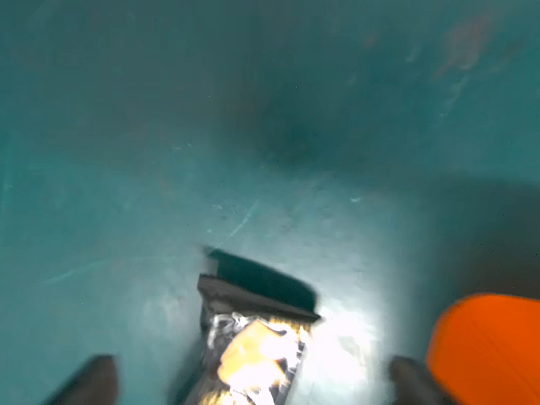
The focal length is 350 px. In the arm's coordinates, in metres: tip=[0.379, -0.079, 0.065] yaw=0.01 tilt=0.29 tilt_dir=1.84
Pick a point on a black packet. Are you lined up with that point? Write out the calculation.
Black packet: pixel (256, 330)
Where the gripper would land: (264, 298)
Offset right in the image: about -0.003 m
Offset up in the image: about -0.011 m
Image right, in the arm's axes = (cos(yaw), sin(yaw)) = (cos(0.01), sin(0.01)) = (1.000, 0.010)
Image up, in the arm's axes = (-sin(yaw), cos(yaw)) = (-0.010, 1.000)
Move = offset right * image right + offset up * image up = -0.003 * (1.000, 0.010) + (-0.011) * (-0.010, 1.000) = (-0.003, -0.011) m
New position = tip + move = (0.379, -0.079) + (-0.003, -0.011) = (0.376, -0.090) m
Length of the move = sqrt((-0.003)^2 + (-0.011)^2) = 0.011 m
Lined up (within 0.02 m)? 0.011 < 0.02, so yes
